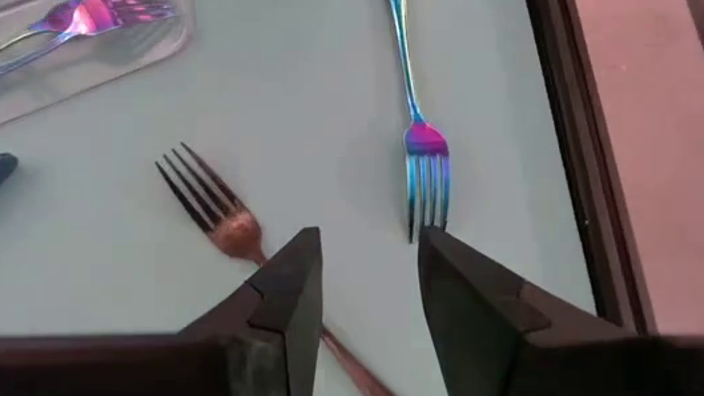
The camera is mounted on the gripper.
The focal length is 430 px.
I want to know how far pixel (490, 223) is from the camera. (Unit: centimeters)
26.2

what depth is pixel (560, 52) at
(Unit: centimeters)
28.6

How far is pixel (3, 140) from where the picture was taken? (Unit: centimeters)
22.5

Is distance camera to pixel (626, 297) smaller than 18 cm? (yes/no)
No.

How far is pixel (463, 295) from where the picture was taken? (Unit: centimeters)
7.8

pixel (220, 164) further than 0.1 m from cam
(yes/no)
Yes.

